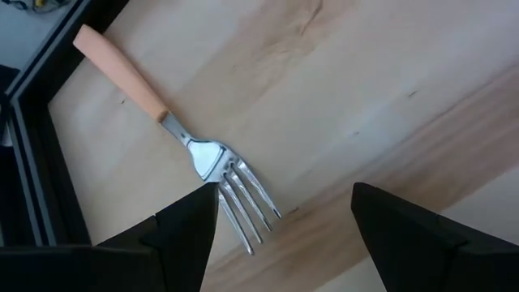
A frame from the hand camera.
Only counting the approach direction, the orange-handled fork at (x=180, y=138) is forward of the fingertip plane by 42 mm.
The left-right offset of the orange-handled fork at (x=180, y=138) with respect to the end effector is 56 mm to the left.
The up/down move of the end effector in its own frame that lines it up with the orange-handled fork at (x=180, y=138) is 11 mm up.
